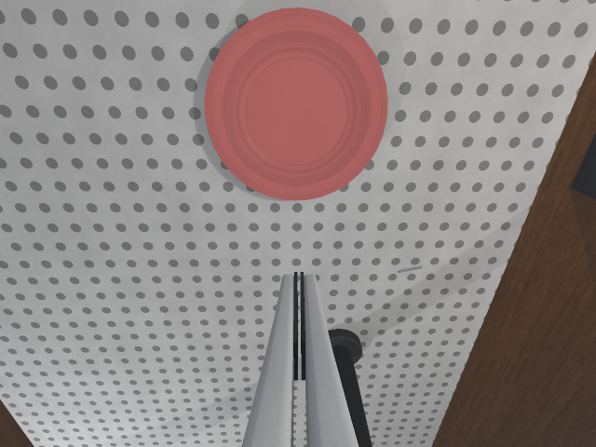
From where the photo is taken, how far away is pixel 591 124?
4.366 feet

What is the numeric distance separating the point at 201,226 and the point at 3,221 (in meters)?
0.273

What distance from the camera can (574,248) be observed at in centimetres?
164.1

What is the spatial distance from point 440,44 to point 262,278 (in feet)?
1.292

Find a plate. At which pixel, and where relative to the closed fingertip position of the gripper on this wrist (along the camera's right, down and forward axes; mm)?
[296,103], offset (-2, -166, 263)

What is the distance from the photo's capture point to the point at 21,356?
564 millimetres

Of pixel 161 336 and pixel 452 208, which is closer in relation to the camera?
pixel 452 208

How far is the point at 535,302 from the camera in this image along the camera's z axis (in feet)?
5.961

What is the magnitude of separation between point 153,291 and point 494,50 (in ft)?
1.882

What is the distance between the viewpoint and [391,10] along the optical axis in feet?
1.099

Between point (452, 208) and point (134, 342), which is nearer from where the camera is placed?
point (452, 208)

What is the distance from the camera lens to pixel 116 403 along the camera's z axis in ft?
2.100

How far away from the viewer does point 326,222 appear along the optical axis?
456 millimetres

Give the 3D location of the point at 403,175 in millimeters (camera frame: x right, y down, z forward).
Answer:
(145, -66, 426)

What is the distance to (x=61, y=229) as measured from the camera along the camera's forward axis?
1.459 feet

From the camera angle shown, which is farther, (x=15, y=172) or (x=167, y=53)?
(x=15, y=172)

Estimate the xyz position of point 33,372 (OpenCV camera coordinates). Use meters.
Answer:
(-0.497, 0.282, 0.586)

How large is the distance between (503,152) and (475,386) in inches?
93.35
